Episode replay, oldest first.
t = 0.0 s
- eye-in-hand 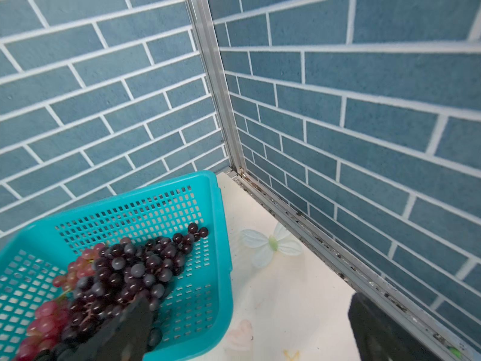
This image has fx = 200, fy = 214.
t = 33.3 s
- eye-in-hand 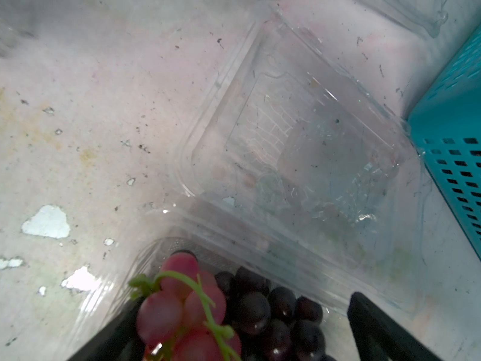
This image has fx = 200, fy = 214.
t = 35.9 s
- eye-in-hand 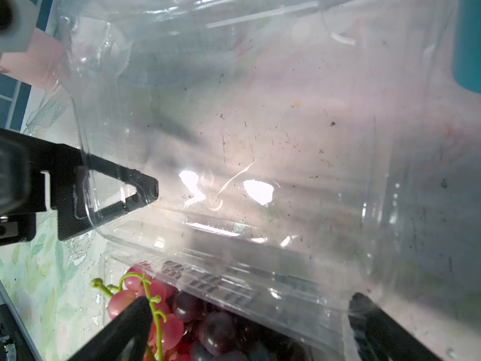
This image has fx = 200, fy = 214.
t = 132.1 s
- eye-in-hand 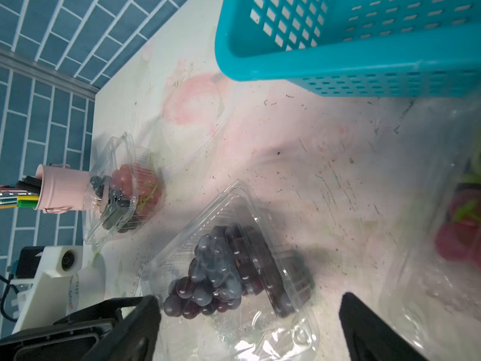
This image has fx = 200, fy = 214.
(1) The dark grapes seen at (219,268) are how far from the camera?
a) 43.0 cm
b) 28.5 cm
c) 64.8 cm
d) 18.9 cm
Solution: d)
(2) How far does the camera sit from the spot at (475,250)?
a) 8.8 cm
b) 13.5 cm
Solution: a)
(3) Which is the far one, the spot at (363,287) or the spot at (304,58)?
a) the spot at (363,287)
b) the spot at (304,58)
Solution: a)
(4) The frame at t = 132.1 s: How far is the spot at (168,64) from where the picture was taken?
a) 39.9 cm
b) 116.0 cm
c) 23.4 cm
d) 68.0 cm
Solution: a)
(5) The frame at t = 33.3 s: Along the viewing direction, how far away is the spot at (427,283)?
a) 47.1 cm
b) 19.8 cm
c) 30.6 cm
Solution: b)
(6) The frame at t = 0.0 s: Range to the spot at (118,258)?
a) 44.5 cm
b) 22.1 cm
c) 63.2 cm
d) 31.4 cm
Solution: d)
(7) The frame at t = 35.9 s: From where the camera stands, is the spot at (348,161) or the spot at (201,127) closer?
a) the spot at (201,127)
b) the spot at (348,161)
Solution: b)
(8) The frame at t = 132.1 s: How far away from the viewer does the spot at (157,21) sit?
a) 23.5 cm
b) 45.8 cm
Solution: b)
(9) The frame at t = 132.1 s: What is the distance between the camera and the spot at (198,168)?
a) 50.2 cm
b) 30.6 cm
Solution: b)
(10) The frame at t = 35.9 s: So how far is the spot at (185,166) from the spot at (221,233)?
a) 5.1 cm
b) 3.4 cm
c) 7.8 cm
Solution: c)
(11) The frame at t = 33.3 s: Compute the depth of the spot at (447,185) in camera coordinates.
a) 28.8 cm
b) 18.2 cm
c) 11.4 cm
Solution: b)
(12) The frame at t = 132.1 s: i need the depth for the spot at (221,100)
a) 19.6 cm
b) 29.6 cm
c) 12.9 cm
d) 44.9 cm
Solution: b)
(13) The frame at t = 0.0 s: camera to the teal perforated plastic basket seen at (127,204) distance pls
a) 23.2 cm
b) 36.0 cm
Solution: b)
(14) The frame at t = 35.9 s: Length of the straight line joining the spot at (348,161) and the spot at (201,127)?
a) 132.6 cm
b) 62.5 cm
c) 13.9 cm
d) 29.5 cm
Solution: c)
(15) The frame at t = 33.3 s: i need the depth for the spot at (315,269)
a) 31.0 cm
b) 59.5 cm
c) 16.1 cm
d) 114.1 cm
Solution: c)
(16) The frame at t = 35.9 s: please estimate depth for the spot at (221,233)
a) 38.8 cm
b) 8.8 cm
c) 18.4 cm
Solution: c)
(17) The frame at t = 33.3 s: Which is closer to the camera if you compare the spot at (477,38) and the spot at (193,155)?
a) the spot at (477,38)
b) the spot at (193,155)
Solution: b)
